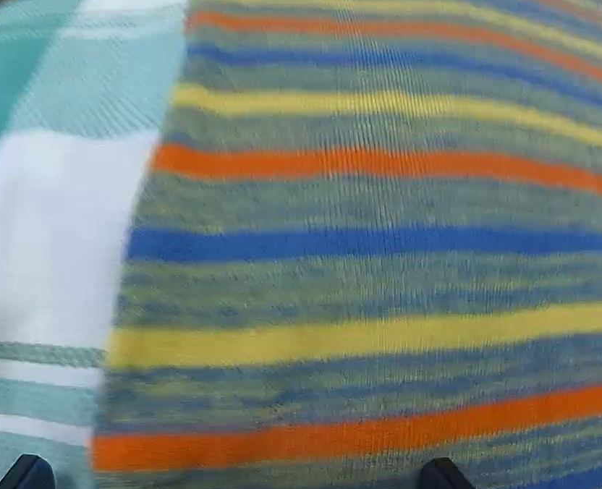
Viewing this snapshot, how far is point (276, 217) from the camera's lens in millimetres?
123

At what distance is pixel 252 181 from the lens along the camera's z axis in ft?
0.421

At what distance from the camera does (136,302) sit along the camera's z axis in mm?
108

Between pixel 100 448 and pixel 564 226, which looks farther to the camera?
pixel 564 226

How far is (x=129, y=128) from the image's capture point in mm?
140

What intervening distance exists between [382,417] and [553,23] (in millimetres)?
246

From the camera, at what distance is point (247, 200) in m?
0.125

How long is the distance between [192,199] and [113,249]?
0.026 m

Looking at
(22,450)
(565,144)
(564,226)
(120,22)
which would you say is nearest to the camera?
(22,450)

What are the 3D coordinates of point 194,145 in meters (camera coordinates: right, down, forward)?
(-0.031, -0.031, 0.133)

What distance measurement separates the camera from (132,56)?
0.536 ft

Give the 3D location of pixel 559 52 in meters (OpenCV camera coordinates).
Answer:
(0.137, -0.107, 0.191)

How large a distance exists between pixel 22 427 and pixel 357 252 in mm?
102

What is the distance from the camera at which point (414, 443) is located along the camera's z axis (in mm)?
100

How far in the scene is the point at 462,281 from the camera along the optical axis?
118mm

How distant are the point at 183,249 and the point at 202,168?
0.090 feet

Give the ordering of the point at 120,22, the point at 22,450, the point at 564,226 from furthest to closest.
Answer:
the point at 120,22 → the point at 564,226 → the point at 22,450

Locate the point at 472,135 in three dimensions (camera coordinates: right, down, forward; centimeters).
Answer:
(6.0, -4.0, 14.6)

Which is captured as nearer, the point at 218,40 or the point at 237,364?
the point at 237,364

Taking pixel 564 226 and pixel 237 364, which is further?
pixel 564 226

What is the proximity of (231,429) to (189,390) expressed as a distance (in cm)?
1.4

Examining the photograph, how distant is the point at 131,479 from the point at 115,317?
41 millimetres

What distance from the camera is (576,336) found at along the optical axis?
0.372 feet
